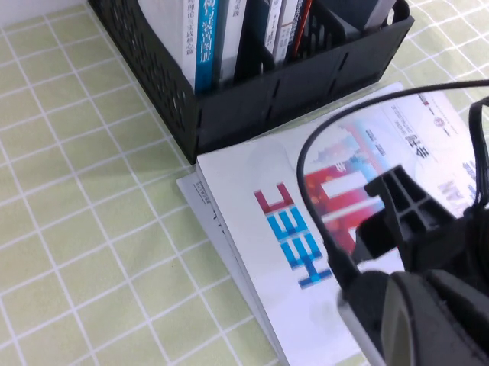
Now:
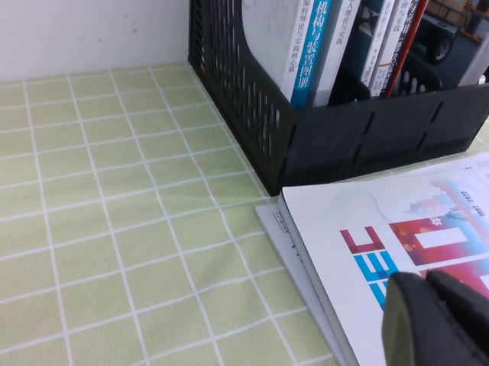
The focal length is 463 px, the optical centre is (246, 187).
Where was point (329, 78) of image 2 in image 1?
[232, 47]
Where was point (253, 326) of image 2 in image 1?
[183, 303]
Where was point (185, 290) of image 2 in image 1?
[118, 278]
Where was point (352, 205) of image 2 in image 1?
[268, 165]
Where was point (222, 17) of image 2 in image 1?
out of view
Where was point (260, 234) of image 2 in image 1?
[183, 208]
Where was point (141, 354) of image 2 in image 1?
[86, 348]
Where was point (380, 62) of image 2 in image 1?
[283, 23]
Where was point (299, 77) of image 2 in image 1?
[200, 53]
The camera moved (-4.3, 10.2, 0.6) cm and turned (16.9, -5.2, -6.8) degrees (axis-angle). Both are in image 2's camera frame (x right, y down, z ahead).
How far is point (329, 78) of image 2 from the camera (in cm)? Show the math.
In image 1: (232, 47)
Lens distortion: small
With the camera's turn undone = (232, 47) rotated by (-16.9, 5.2, 6.8) degrees = (282, 189)
Disparity in y = 189 - 78 = 111 px
Pixels from centre = 189 - 187 = 2 px
Depth = (focal length × move down - pixels from centre × move ahead) / disparity = (463 × 10.2 - 2 × 0.6) / 111 = (4722.6 - 1.2) / 111 = 4721.4 / 111 = 42.5 cm
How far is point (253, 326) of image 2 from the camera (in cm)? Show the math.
In image 1: (183, 303)
Lens distortion: small
With the camera's turn undone = (183, 303) rotated by (-16.9, 5.2, 6.8) degrees = (197, 455)
Disparity in y = 455 - 326 = 129 px
Pixels from centre = 455 - 187 = 268 px
Depth = (focal length × move down - pixels from centre × move ahead) / disparity = (463 × 10.2 - 268 × 0.6) / 129 = (4722.6 - 160.8) / 129 = 4561.8 / 129 = 35.4 cm
